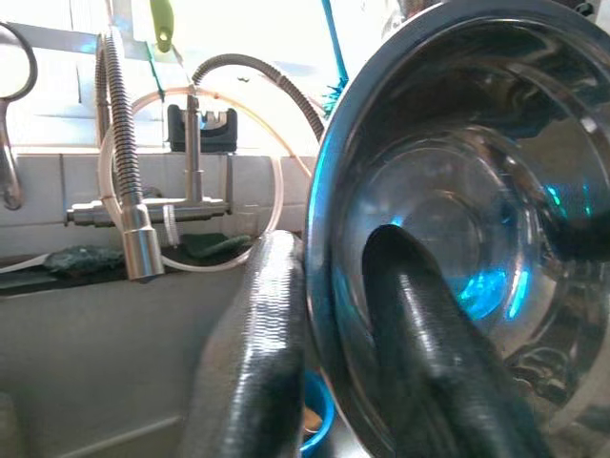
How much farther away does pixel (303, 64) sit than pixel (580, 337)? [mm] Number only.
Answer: 460
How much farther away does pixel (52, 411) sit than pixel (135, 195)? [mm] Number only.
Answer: 157
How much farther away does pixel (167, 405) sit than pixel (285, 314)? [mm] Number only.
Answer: 424
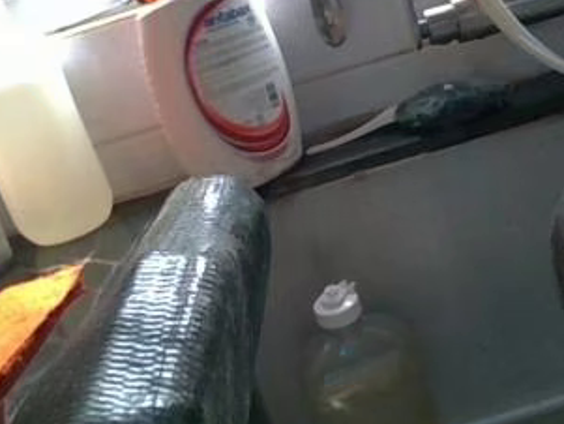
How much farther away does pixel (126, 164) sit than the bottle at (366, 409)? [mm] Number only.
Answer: 82
